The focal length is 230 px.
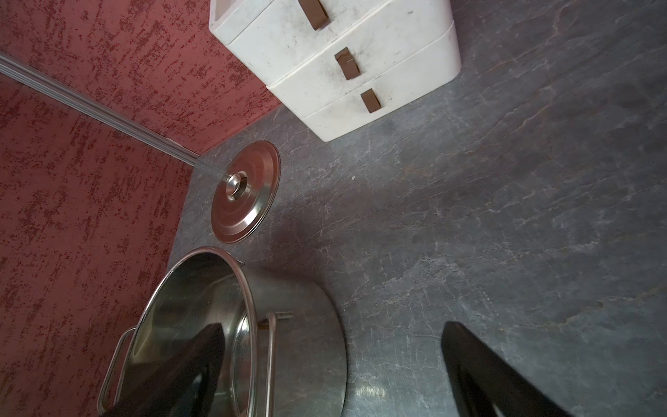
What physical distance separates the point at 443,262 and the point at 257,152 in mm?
499

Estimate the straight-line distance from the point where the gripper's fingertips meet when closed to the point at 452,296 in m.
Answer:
0.234

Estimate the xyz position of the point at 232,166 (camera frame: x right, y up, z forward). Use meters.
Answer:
(-0.276, 0.098, 0.666)

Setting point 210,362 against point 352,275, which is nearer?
point 210,362

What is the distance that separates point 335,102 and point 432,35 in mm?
160

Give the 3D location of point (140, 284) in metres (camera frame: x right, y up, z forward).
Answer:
(-0.565, -0.224, 0.698)

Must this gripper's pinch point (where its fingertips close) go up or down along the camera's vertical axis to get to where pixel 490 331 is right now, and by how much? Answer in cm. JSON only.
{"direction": "down", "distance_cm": 7.4}

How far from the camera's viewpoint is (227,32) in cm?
30.1

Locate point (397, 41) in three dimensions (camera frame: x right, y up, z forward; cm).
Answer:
(9.0, 20.0, 30.9)

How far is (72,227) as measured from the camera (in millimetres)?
608

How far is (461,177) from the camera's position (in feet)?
1.017

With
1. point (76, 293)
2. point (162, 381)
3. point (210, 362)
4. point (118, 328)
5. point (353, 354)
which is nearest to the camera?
point (162, 381)

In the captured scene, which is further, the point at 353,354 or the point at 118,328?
the point at 118,328

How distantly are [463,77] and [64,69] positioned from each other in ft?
2.992

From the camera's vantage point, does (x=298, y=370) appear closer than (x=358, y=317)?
Yes

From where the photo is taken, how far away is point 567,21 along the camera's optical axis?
0.976 feet

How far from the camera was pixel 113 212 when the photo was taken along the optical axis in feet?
2.232

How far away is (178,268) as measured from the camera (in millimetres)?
319

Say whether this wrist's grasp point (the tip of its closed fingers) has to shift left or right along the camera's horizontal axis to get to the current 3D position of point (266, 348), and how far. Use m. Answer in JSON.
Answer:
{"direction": "left", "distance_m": 0.058}

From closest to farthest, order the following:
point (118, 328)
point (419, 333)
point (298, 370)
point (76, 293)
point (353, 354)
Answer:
point (298, 370) < point (419, 333) < point (353, 354) < point (76, 293) < point (118, 328)

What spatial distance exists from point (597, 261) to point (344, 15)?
35.6cm

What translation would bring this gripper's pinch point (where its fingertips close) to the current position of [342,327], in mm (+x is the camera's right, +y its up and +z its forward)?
(18, -116, 242)

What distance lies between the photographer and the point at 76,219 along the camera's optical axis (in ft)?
2.018

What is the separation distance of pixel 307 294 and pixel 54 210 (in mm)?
723

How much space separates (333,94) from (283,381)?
36.1cm

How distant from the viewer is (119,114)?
0.718 meters

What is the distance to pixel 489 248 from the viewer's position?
0.267 metres
